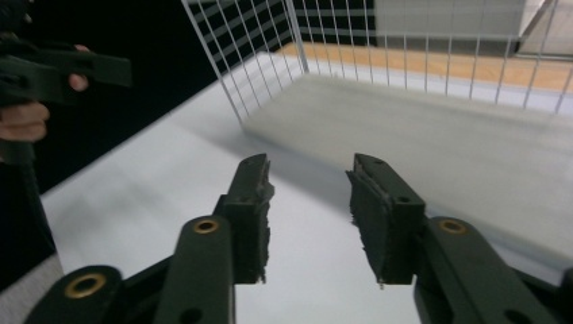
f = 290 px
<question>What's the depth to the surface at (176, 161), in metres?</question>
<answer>0.441 m</answer>
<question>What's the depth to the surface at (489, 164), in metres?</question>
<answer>0.261 m</answer>
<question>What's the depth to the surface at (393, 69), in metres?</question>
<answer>0.449 m</answer>
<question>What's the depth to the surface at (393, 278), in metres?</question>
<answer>0.076 m</answer>
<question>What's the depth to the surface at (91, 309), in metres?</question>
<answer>0.049 m</answer>
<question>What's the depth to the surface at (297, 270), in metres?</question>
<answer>0.258 m</answer>
